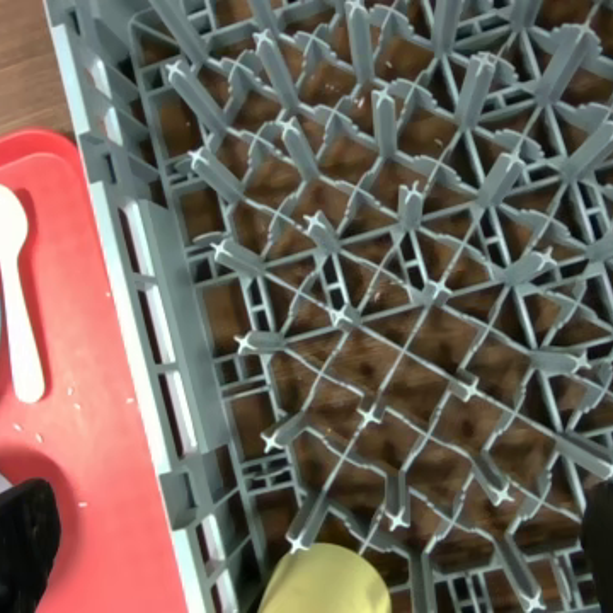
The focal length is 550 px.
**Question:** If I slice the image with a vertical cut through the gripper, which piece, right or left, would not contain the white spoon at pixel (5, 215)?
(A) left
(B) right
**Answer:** B

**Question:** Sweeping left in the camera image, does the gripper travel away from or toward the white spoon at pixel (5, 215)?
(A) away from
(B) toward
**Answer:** B

